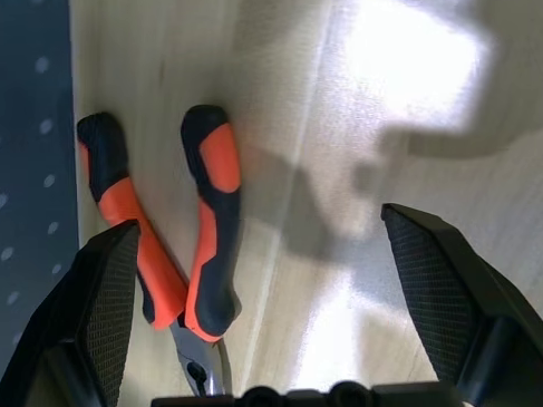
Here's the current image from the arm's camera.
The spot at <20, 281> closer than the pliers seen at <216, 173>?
no
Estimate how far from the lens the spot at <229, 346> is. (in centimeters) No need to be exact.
22 centimeters
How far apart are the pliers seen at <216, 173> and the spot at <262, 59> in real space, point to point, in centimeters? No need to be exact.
5 centimeters
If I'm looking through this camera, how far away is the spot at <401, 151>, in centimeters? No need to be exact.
15 centimeters
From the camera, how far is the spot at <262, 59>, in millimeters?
161 millimeters
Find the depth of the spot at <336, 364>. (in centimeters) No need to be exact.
20 centimeters
